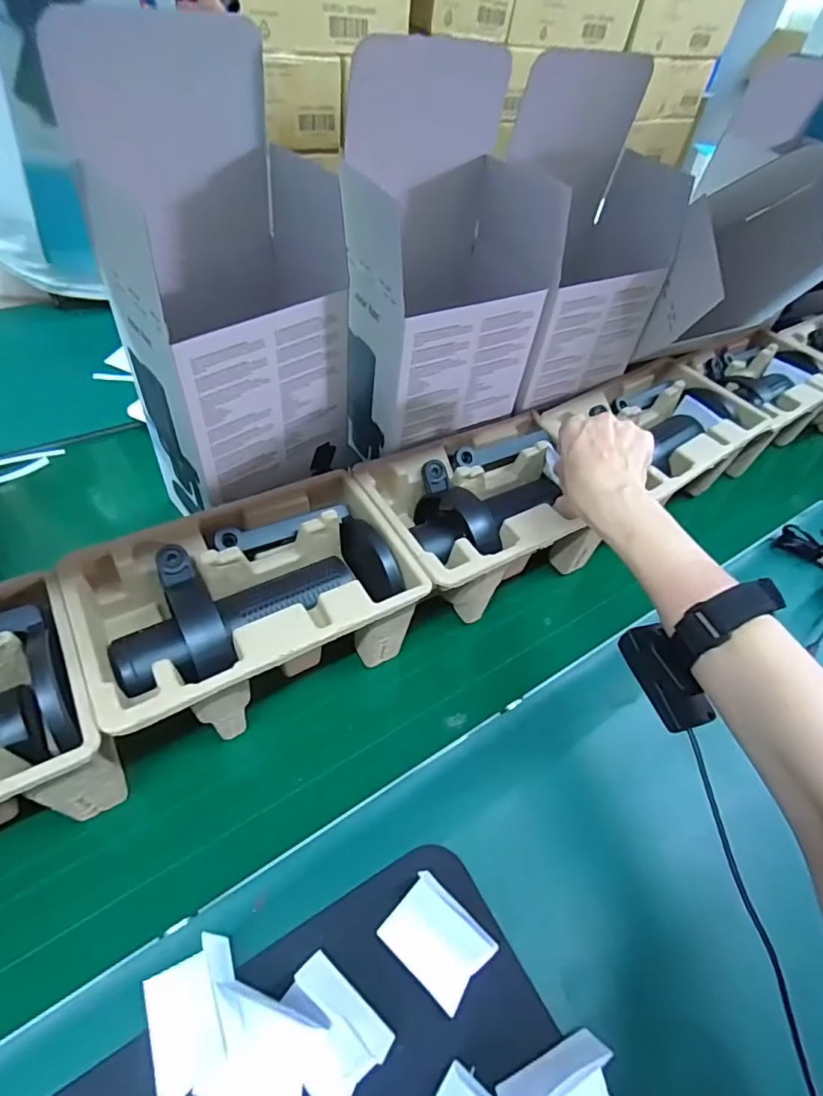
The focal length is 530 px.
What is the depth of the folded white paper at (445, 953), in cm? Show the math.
Opposite edges: (421, 871), (452, 1017)
Real size ≈ 9.2 cm
Apparent size = √((452 - 421)² + (1017 - 871)²) = 149 px
Distance from the camera = focal length · real size / apparent size = 530 · 9.2 / 149 = 32.7 cm
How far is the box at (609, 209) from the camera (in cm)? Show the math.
Opposite edges: (571, 49), (583, 392)
Real size ≈ 33.3 cm
Apparent size = √((583 - 571)² + (392 - 49)²) = 343 px
Distance from the camera = focal length · real size / apparent size = 530 · 33.3 / 343 = 51.5 cm
